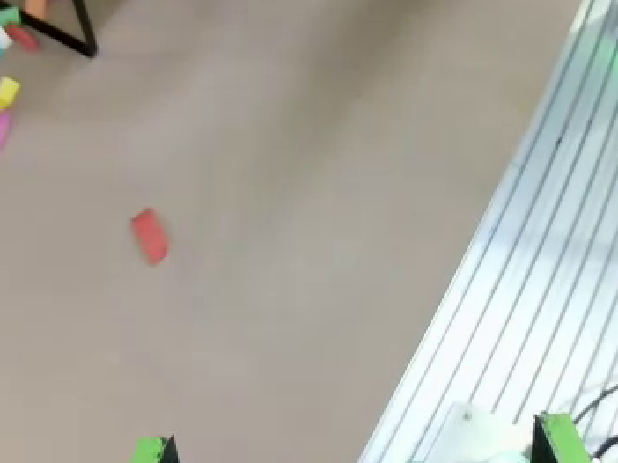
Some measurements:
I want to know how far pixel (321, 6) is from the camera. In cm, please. 62.5cm
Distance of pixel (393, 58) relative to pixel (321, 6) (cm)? 9.2cm
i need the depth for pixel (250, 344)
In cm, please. 52.6cm
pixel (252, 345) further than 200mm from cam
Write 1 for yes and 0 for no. 1
